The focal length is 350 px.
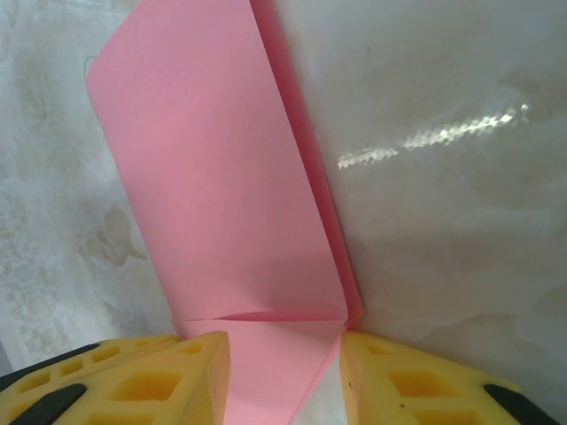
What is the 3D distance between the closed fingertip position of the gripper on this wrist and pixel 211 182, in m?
0.054

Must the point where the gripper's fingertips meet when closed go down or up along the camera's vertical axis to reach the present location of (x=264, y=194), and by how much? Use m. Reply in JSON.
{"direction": "up", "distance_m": 0.041}

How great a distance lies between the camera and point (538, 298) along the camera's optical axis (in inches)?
2.53

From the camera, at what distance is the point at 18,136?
20.7cm

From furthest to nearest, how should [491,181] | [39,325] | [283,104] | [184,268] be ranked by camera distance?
[39,325], [184,268], [283,104], [491,181]

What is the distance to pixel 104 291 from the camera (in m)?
0.195

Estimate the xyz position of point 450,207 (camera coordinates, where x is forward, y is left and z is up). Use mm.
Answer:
(69, -33, 2)

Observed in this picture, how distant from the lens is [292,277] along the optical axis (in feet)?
0.323

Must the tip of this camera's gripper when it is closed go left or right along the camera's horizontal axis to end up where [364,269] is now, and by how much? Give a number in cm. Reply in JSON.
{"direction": "right", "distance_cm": 1.9}

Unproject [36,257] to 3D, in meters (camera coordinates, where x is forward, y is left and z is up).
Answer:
(0.258, 0.185, -0.031)

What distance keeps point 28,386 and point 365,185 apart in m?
0.134

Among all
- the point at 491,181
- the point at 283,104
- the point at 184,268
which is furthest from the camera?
the point at 184,268

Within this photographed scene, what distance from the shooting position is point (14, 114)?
0.656 feet

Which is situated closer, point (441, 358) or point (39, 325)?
point (441, 358)

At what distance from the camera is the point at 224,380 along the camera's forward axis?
89mm

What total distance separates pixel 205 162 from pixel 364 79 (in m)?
0.057

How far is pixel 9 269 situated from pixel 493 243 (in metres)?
0.400

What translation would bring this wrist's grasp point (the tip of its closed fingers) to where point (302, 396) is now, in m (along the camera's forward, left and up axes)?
(0.019, -0.005, -0.023)

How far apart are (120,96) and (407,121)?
0.106m

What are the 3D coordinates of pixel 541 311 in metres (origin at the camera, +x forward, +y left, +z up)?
(0.064, -0.048, -0.018)

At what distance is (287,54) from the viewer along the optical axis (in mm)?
82

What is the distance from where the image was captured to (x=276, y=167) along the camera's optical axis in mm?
93

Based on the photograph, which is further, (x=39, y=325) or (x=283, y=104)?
(x=39, y=325)

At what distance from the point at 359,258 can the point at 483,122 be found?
0.040 metres

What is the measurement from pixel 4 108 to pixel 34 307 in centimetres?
19.0

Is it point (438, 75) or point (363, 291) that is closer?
point (438, 75)

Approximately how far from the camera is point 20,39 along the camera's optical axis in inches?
6.52
